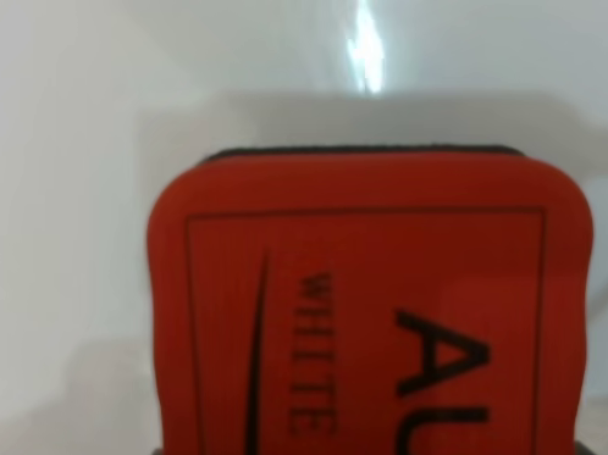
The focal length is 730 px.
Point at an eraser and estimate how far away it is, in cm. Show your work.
Location: (370, 367)
Edges: (155, 365), (584, 365)
Size in the image = 584 - 155 = 429 px
Physical size ≈ 5.3 cm
Distance from the camera = focal length * physical size / size in the image = 730 * 5.3 / 429 = 9.0 cm
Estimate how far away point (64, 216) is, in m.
0.184
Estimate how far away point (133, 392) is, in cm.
19.5
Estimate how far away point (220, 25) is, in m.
0.173
